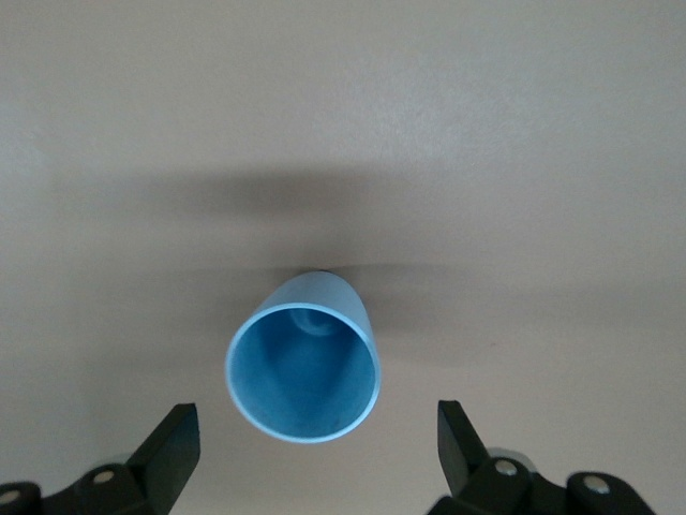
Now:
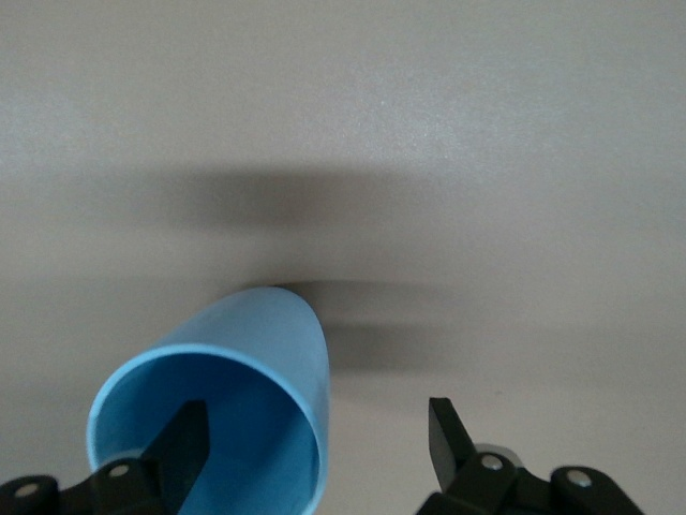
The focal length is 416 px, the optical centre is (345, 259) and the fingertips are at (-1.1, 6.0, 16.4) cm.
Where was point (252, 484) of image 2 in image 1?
[323, 403]
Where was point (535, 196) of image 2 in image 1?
[522, 185]
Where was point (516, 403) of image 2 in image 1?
[506, 352]
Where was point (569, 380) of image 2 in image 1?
[549, 331]
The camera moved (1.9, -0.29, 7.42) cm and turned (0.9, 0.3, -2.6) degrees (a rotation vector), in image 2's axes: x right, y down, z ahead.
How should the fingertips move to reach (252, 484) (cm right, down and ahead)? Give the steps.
Match in image 1: (323, 403)
Lens distortion: small
Without the rotation = (323, 403) rotated by (-0.9, -0.3, 2.6) degrees = (314, 409)
Shift in y = 409 - 484 = -75 px
Pixels from centre = 409 - 259 = 150 px
Depth = (focal length * move down - pixels from centre * move ahead) / shift = (416 * (-0.29) - 150 * 7.42) / (-75) = (-120.64 - 1113) / (-75) = -1233.64 / (-75) = 16.4 cm
Right of the camera = (x - centre x) * depth / focal length = (252 - 345) * 16.4 / 416 = -3.7 cm
Down from the camera = (y - centre y) * depth / focal length = (484 - 259) * 16.4 / 416 = 8.9 cm
From the fingertips = (right, down, depth) - fingertips = (-3.7, 8.9, 16.4) - (-1.1, 6.0, 16.4) = (-2.6, 2.9, 0.0) cm
Between the fingers? no
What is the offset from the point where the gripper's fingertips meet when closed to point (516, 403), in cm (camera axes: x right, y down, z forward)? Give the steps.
Match in image 1: (506, 352)
Lens distortion: small
Without the rotation = (506, 352) rotated by (-0.9, -0.3, 2.6) degrees = (500, 366)
Shift in y = 366 - 403 = -37 px
Pixels from centre = 366 - 259 = 107 px
Depth = (focal length * move down - pixels from centre * move ahead) / shift = (416 * (-0.29) - 107 * 7.42) / (-37) = (-120.64 - 793.94) / (-37) = -914.58 / (-37) = 24.7 cm
Right of the camera ~ 10.2 cm
Down from the camera ~ 8.7 cm
From the fingertips = (right, down, depth) - fingertips = (10.2, 8.7, 24.7) - (-1.1, 6.0, 16.4) = (11.3, 2.7, 8.3) cm
Between the fingers? no
